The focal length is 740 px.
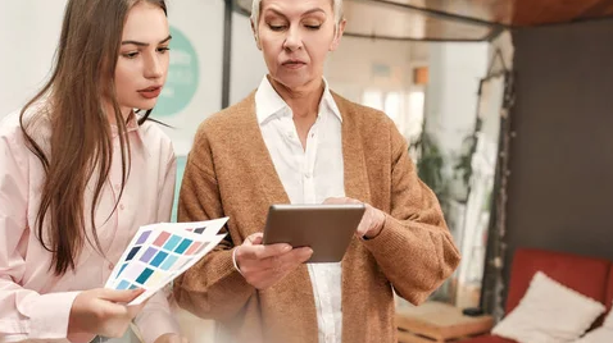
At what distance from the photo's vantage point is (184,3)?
5940 mm

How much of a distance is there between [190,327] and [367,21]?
2.88 meters

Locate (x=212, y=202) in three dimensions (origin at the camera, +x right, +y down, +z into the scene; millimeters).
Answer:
(-201, 67, 1562)

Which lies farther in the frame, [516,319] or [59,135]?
[516,319]

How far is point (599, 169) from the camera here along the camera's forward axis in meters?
4.70

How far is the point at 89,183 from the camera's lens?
1389 millimetres

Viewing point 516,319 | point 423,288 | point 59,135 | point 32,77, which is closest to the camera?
point 59,135

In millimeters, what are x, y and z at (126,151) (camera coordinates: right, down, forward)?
(-358, -39, 1447)

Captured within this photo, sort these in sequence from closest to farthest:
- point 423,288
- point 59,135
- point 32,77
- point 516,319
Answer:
1. point 59,135
2. point 423,288
3. point 516,319
4. point 32,77

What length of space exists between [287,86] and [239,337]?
57 cm

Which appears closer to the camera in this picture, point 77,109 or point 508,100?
point 77,109

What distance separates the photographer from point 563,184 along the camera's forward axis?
487 centimetres

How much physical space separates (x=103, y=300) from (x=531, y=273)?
148 inches

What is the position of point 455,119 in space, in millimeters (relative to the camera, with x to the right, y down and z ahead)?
(1039, -362, 5164)

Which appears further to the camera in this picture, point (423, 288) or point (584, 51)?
point (584, 51)

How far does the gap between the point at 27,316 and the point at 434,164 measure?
4.14 m

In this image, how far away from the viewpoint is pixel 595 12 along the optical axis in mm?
4427

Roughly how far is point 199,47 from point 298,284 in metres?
4.69

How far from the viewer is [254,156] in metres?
1.57

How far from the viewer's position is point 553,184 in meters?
4.93

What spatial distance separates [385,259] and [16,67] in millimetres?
4329

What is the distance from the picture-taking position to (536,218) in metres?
5.01

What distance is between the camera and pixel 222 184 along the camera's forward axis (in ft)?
5.09
